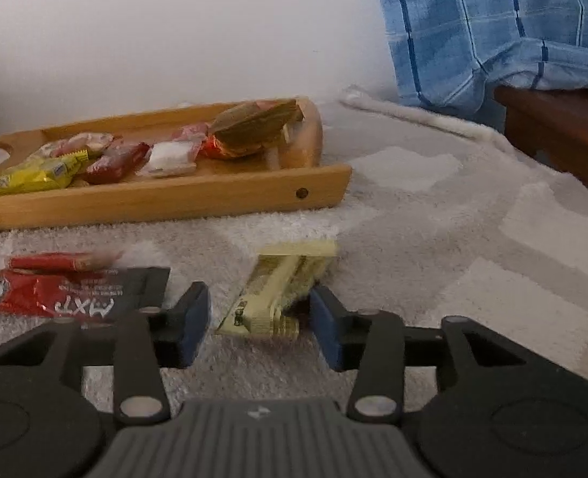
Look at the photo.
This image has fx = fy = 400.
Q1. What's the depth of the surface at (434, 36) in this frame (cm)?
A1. 52.6 cm

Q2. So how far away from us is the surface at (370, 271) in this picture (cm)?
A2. 20.3 cm

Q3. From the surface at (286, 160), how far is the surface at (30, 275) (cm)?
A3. 19.4 cm

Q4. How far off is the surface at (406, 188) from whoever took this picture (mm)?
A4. 283 mm

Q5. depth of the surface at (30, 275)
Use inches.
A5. 7.1 in

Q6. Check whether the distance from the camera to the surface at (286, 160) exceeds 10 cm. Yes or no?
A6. yes

